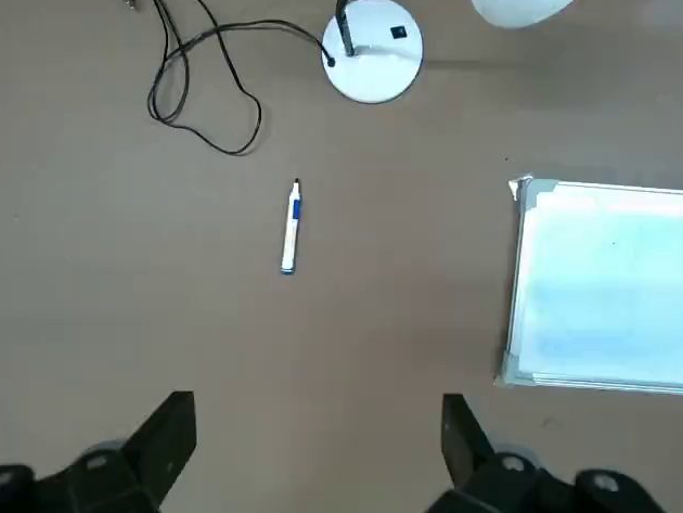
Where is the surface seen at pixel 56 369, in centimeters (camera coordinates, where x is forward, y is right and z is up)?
(62.4, -42.7, -16.9)

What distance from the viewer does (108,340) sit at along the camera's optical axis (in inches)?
24.44

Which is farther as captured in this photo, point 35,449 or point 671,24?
point 35,449

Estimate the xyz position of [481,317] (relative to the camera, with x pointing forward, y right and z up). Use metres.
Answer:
(0.610, 0.205, -0.089)

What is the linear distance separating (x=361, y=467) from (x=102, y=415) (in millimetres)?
399

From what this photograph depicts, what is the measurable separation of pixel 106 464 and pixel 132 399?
24.17 inches

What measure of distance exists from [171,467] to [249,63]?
0.582 meters

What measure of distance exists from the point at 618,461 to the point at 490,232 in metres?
0.398

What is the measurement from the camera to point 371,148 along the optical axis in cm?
59.7

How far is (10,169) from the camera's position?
606 millimetres

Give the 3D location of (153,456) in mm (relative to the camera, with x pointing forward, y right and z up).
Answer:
(110, -50, -53)

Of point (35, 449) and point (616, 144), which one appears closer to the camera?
point (616, 144)

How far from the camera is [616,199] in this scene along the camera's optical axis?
59.1 centimetres

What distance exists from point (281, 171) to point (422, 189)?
0.662 feet

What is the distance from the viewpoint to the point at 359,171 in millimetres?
599

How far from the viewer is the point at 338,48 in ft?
1.906

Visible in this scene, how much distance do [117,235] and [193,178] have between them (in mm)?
140

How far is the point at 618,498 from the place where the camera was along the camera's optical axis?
83 mm

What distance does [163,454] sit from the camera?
0.116 m

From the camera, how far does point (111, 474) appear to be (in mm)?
91
